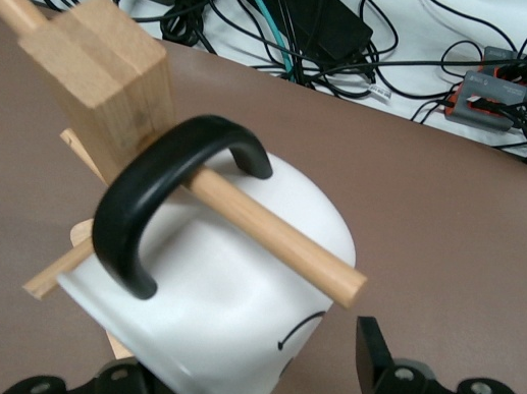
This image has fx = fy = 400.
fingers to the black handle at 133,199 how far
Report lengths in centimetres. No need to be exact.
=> 9 centimetres
